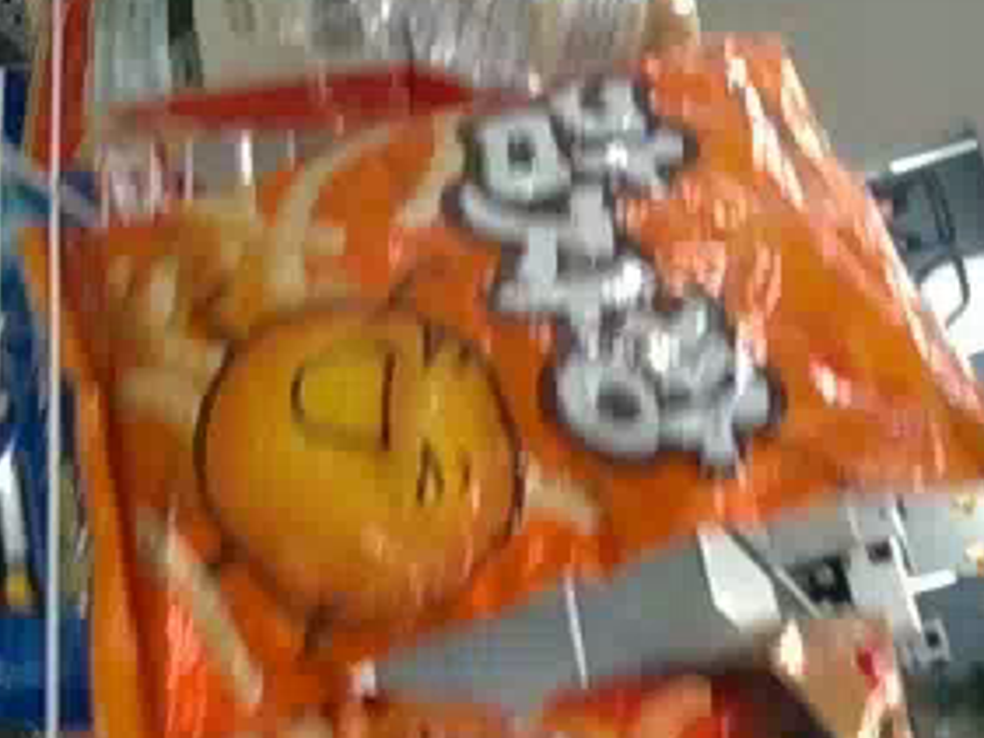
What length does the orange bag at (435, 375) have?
Approx. 0.213 m
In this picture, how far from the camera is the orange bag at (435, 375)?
Approx. 0.333 m
